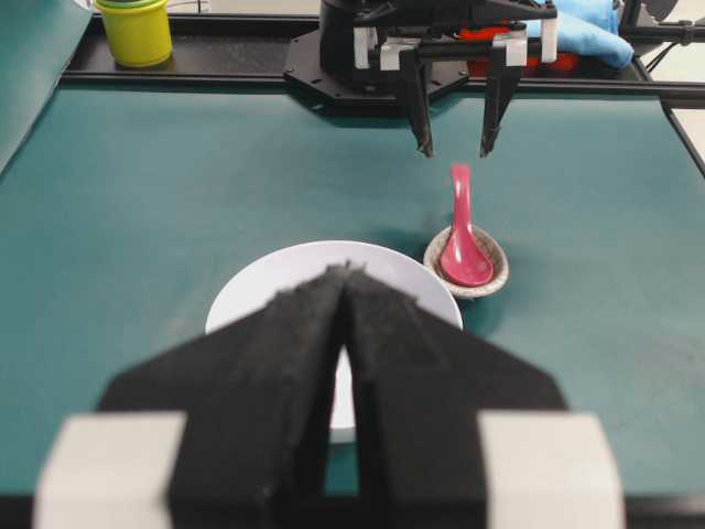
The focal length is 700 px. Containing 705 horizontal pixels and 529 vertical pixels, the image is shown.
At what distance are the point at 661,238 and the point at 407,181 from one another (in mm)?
231

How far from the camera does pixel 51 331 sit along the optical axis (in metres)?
0.525

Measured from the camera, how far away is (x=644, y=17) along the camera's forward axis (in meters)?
0.933

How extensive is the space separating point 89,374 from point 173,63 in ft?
1.585

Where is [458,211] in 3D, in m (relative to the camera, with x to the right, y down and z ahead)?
(0.097, -0.040, 0.573)

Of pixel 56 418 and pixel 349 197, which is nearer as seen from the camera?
pixel 56 418

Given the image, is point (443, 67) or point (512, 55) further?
point (443, 67)

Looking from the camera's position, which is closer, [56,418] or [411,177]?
[56,418]

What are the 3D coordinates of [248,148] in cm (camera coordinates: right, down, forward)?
(-9.3, -11.4, 71.6)

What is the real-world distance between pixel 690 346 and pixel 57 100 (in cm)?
68.8

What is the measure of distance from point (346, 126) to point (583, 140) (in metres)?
0.247

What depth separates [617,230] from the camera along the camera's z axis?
61.4 centimetres

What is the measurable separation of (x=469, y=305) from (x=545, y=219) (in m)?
0.137

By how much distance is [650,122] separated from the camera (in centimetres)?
75.3

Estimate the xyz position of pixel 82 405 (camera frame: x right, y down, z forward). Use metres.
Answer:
(-0.175, 0.098, 0.474)

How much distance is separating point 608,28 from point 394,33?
46.6cm

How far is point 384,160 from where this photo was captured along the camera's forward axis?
0.700 metres

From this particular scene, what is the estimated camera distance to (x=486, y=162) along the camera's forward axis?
2.282 ft

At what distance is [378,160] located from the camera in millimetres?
700

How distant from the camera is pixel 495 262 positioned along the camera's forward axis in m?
0.552

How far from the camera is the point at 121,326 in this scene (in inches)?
20.78
